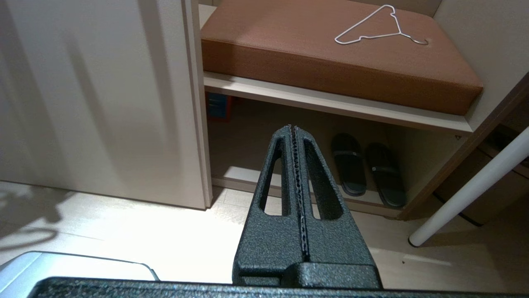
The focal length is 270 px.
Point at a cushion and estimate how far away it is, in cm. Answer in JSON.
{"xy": [269, 42], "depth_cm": 62.2}
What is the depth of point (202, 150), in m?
0.678
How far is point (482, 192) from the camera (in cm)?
64.4
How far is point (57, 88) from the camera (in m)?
0.573
